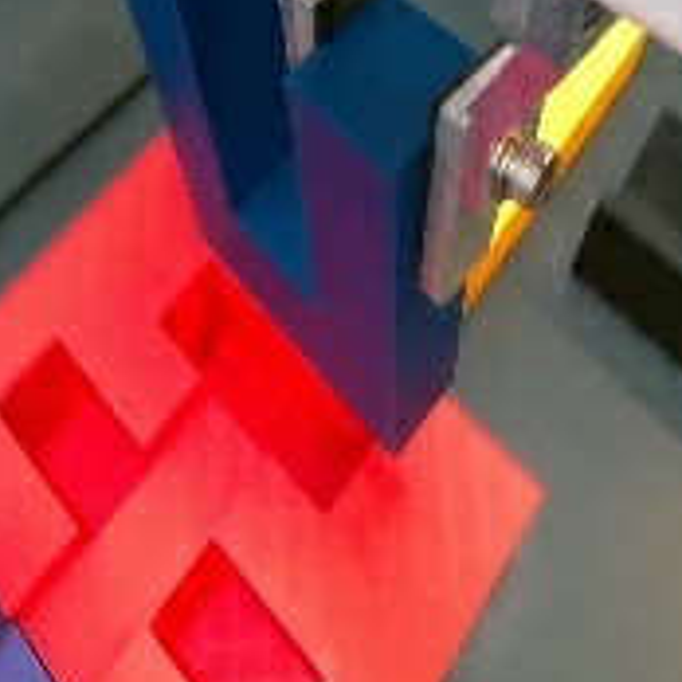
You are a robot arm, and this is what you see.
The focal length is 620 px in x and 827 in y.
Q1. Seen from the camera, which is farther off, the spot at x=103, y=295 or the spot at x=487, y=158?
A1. The spot at x=103, y=295

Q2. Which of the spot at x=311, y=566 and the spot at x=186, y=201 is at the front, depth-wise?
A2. The spot at x=311, y=566

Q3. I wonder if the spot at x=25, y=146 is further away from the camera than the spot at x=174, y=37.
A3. Yes

